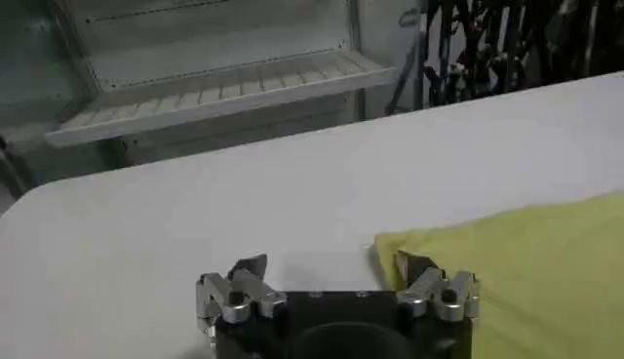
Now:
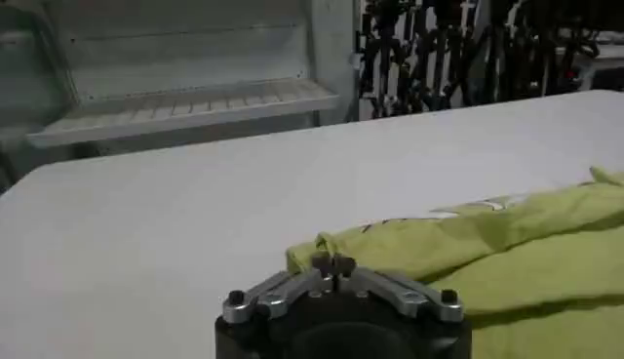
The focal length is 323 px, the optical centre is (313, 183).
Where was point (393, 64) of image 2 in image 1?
[458, 24]
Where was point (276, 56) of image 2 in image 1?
[313, 24]
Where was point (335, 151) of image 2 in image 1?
[432, 156]
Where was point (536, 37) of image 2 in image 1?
out of view
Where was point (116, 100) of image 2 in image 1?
[139, 88]
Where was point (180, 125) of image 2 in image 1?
[210, 114]
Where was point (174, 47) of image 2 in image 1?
[198, 22]
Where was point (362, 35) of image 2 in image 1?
out of view
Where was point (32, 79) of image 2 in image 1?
[48, 70]
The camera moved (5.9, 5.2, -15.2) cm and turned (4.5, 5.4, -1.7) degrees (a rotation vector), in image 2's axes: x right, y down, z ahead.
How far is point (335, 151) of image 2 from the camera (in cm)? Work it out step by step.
Match in image 1: (432, 156)
Lens distortion: small
Without the rotation = (432, 156) rotated by (-4.5, -5.4, 1.7) degrees = (399, 185)
Shift in x = 399 − 335 = 64 px
Pixels from centre = 399 − 313 = 86 px
Depth = (focal length × move right − pixels from centre × move ahead) ÷ shift = (323 × 5.9 − 86 × (-15.2)) ÷ 64 = (1905.7 − (-1307.2)) ÷ 64 = 3212.9 ÷ 64 = 50.2 cm
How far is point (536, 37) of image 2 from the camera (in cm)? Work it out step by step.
Match in image 1: out of view, so can't triangulate
Estimated depth ≈ 140.6 cm
